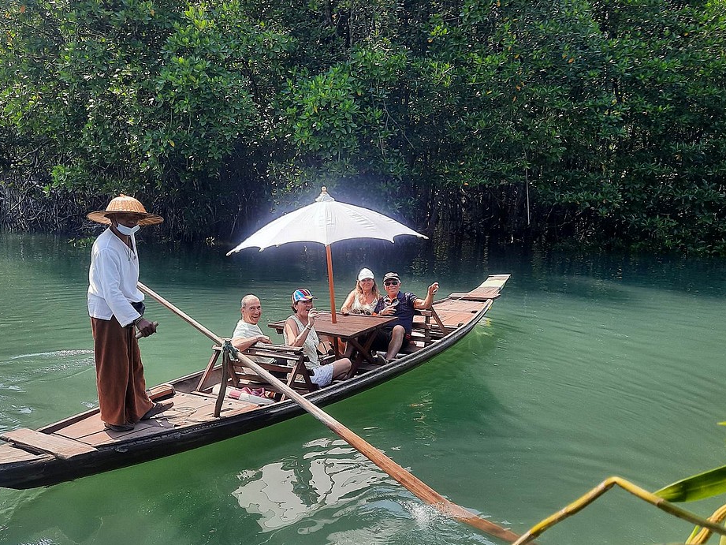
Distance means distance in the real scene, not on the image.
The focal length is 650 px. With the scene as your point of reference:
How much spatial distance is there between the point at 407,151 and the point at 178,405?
10.8 metres

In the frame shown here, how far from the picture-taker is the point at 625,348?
26.9 ft

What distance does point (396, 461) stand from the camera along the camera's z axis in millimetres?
5237

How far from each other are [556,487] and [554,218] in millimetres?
14000

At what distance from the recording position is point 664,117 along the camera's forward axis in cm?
1514

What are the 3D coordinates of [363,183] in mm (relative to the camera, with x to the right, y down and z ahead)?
(15, -1960, 14198)

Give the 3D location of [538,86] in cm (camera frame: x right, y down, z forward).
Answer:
(386, -409, 1426)

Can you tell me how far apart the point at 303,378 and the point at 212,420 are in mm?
1210

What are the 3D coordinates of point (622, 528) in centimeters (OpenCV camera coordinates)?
(171, 169, 429)

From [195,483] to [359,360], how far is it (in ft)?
7.80

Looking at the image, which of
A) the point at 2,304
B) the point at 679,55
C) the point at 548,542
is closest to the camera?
the point at 548,542

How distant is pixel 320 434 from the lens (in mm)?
5666

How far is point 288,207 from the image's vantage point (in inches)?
561

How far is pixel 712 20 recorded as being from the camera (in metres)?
13.9

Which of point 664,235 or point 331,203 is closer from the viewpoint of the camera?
point 331,203

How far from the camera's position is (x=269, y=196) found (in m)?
16.0

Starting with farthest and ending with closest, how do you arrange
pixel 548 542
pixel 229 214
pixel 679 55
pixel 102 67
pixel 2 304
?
pixel 229 214, pixel 679 55, pixel 102 67, pixel 2 304, pixel 548 542

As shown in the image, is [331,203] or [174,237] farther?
[174,237]

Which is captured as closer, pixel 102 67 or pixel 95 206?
pixel 102 67

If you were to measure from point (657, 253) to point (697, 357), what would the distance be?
9.09 m

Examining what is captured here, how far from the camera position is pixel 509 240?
18.1 metres

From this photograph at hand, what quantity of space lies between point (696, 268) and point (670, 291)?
9.50 ft

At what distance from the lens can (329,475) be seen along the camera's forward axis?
5008mm
